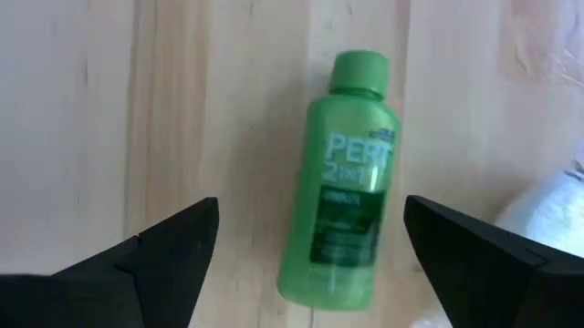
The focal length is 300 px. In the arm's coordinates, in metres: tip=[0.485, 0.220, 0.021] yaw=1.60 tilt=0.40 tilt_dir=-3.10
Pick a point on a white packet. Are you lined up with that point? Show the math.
White packet: pixel (547, 205)
Where the gripper would land: (320, 214)
Error right in the image ≈ 0.083 m
Error up in the image ≈ 0.004 m
Image right, in the arm's axes = (cos(yaw), sin(yaw)) = (cos(1.60), sin(1.60)) = (-0.029, 1.000)
Image up, in the arm's axes = (-sin(yaw), cos(yaw)) = (-1.000, -0.029)
Move = error right * image right + error up * image up = 0.083 * (-0.029, 1.000) + 0.004 * (-1.000, -0.029) = (-0.006, 0.083) m
Goal = tip + move = (0.485, 0.220) + (-0.006, 0.083) = (0.479, 0.303) m
Length of the move = sqrt((-0.006)^2 + 0.083^2) = 0.083 m
Lined up (within 0.02 m)? 0.083 >= 0.02, so no
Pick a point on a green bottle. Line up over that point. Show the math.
Green bottle: pixel (345, 179)
Where the gripper would land: (320, 214)
Error right in the image ≈ 0.009 m
Error up in the image ≈ 0.013 m
Image right, in the arm's axes = (cos(yaw), sin(yaw)) = (cos(1.60), sin(1.60)) = (-0.029, 1.000)
Image up, in the arm's axes = (-sin(yaw), cos(yaw)) = (-1.000, -0.029)
Move = error right * image right + error up * image up = 0.009 * (-0.029, 1.000) + 0.013 * (-1.000, -0.029) = (-0.013, 0.009) m
Goal = tip + move = (0.485, 0.220) + (-0.013, 0.009) = (0.472, 0.229) m
Length of the move = sqrt((-0.013)^2 + 0.009^2) = 0.016 m
Lined up before the move (within 0.02 m)? 0.016 < 0.02, so yes
